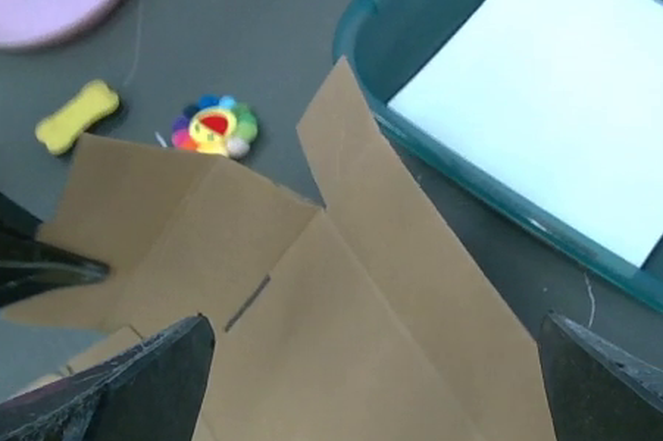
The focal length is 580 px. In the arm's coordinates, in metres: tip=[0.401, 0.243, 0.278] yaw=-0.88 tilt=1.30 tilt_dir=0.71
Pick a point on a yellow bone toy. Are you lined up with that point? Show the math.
Yellow bone toy: at (77, 115)
Where the gripper would land, going straight down: (410, 439)
Offset right in the image ≈ -0.277 m
Offset up in the image ≈ 0.263 m
Image right, in the arm's axes = (cos(yaw), sin(yaw)) = (cos(-0.88), sin(-0.88)) = (0.637, -0.771)
Image up, in the arm's axes = (-sin(yaw), cos(yaw)) = (0.771, 0.637)
Move = offset right · image right + offset up · image up = -0.277 · (0.637, -0.771) + 0.263 · (0.771, 0.637) = (0.026, 0.381) m
Goal = tip + move = (0.401, 0.243) + (0.026, 0.381) = (0.427, 0.624) m
Distance to move = √(0.026² + 0.381²) = 0.382 m
Lined up (within 0.02 m)? 0.382 ≥ 0.02, so no
